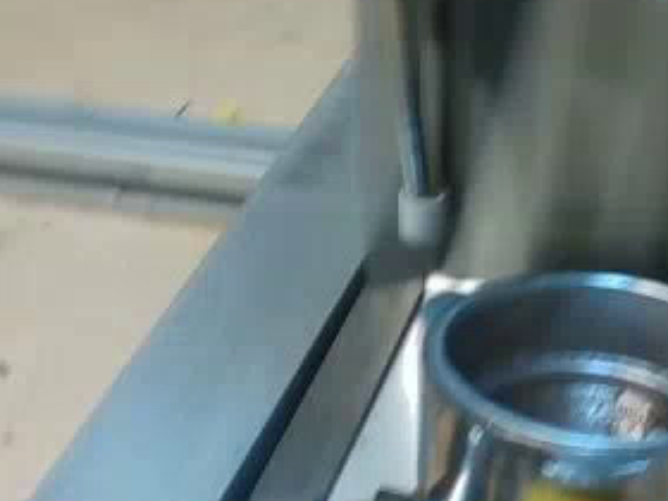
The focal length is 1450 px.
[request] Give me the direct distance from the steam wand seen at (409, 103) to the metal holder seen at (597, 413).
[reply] Approx. 15 centimeters
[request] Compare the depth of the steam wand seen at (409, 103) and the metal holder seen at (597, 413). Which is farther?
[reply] The steam wand
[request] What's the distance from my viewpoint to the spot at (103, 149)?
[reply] Approx. 57 centimeters
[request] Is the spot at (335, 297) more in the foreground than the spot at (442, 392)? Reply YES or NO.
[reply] NO
